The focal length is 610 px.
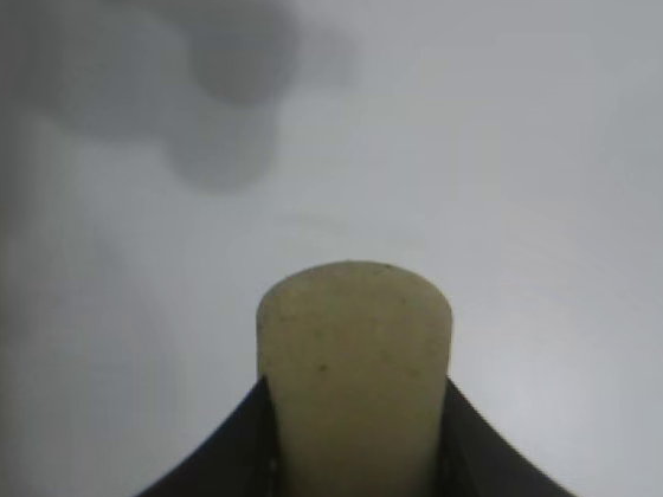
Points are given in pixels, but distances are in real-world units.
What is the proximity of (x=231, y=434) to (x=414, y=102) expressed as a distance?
0.22 meters

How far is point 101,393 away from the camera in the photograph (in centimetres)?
29.9

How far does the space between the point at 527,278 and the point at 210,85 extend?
17.5 centimetres

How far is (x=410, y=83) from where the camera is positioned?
0.28 metres

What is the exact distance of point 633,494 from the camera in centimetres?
30.7

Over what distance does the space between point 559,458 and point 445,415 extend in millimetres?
244

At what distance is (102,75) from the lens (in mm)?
280

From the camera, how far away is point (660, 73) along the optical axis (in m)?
0.28

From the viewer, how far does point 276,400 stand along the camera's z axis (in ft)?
0.32

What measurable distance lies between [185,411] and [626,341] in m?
0.22

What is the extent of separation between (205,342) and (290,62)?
13.8 centimetres

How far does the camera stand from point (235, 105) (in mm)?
281

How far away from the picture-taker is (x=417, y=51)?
0.28 m

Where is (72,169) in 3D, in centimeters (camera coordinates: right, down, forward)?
(-11.9, -3.6, 28.6)

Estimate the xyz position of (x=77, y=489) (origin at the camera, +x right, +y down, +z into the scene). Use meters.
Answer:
(-0.124, 0.118, 0.305)

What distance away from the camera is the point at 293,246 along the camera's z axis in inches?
11.41

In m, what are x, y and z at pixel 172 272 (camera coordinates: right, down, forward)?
(-0.075, 0.012, 0.292)

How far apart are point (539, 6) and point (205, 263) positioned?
194 millimetres
